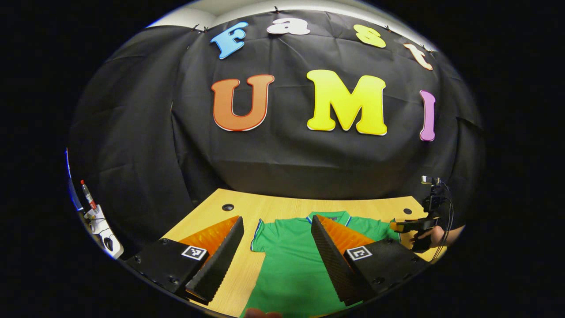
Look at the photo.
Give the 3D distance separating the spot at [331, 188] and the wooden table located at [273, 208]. ~26.9 cm
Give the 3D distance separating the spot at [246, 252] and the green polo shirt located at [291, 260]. ~13.0 cm
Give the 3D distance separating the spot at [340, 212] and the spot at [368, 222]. ~12.8 cm
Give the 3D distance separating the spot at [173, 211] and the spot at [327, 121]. ~92.0 cm
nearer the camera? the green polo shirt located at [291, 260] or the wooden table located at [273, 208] the green polo shirt
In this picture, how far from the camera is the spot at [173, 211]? ~56.6 cm
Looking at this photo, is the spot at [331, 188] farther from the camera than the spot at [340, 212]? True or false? true
